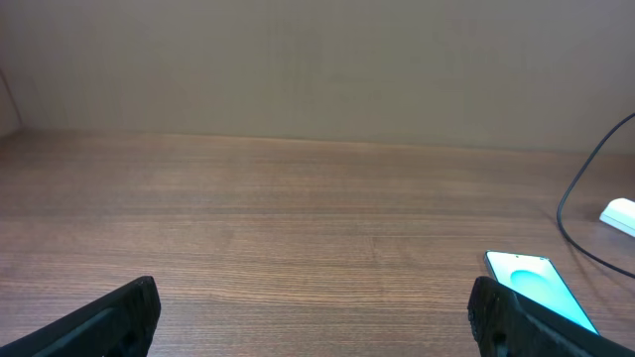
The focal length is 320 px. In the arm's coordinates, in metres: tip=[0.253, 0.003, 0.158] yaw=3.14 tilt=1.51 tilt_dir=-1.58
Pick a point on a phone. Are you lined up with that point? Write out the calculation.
Phone: pixel (526, 273)
Going straight down, the gripper lands: below the image
Error right in the image ≈ 0.230 m
Error up in the image ≈ 0.177 m
Image right, in the arm's axes = (cos(yaw), sin(yaw)) = (cos(3.14), sin(3.14)) = (-1.000, 0.002)
Image up, in the arm's axes = (-sin(yaw), cos(yaw)) = (-0.002, -1.000)
Move = error right · image right + error up · image up = 0.230 · (-1.000, 0.002) + 0.177 · (-0.002, -1.000) = (-0.230, -0.177) m
New position = tip + move = (0.253, 0.003) + (-0.230, -0.177) = (0.023, -0.174) m
Distance to move = √((-0.230)² + (-0.177)²) = 0.290 m
Lined up (within 0.02 m)? 0.290 ≥ 0.02, so no
